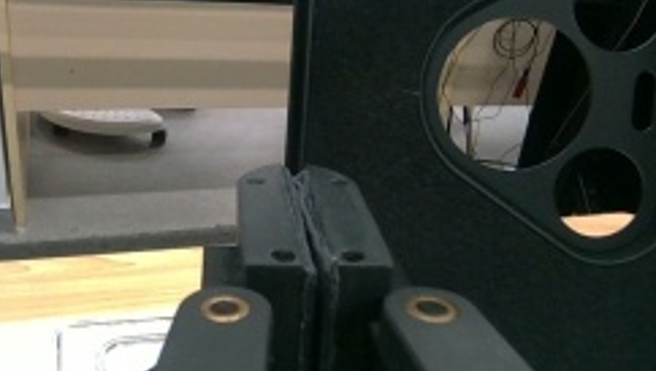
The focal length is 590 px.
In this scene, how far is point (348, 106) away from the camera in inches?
5.90

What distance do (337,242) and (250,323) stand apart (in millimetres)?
22

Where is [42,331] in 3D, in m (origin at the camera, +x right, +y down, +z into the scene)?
(-0.192, 0.099, 0.370)

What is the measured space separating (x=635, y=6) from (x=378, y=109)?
1442 mm

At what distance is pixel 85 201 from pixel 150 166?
0.947 ft

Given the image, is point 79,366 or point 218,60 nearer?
point 79,366

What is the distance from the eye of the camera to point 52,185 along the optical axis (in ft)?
5.388

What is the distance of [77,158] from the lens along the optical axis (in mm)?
1802

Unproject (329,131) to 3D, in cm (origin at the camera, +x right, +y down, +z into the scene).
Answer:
(0.0, -1.4, 15.0)

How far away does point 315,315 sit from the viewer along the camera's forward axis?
85 millimetres

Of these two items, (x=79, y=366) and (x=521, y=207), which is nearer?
(x=521, y=207)

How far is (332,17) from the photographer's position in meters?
0.143

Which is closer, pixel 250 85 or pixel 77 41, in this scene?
pixel 77 41

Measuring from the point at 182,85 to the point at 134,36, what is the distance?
178 mm

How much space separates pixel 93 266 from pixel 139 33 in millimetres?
1003

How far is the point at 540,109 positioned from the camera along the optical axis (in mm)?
1569

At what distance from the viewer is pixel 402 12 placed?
147 mm

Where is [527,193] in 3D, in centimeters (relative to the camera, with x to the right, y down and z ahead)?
(5.2, 0.2, 16.9)

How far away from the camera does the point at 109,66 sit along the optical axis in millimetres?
1349

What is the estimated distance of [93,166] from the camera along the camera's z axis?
5.825 ft

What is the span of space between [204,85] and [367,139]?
1.386m

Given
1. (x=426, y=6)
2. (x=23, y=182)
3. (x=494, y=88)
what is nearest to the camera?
(x=426, y=6)

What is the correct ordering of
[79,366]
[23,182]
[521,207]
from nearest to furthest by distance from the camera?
[521,207]
[79,366]
[23,182]
